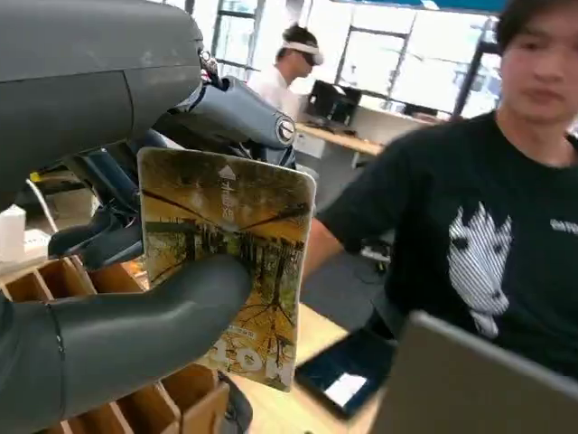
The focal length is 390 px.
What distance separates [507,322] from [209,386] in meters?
0.527

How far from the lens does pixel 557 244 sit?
1.976ft

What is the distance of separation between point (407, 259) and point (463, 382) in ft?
1.940

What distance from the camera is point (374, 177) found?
2.243ft

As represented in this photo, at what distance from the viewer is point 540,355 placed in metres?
0.642

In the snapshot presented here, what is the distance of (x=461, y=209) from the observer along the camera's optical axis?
2.090 ft

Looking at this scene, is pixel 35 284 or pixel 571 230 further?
pixel 571 230

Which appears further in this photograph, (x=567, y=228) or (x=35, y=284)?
(x=567, y=228)

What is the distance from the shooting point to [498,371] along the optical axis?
0.491 ft

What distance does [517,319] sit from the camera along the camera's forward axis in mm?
627

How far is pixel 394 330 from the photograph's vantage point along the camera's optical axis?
737 mm

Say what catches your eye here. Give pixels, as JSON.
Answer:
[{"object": "card", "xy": [275, 271]}]

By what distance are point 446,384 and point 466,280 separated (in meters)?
0.536

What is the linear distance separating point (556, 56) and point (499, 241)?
0.875ft

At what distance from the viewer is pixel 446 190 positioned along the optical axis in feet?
2.124

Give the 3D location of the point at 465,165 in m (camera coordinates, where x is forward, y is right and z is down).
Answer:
(0.641, 0.281, -0.082)

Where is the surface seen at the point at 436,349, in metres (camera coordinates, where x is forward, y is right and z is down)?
(0.157, 0.058, 0.053)

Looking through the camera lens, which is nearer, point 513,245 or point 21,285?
point 21,285
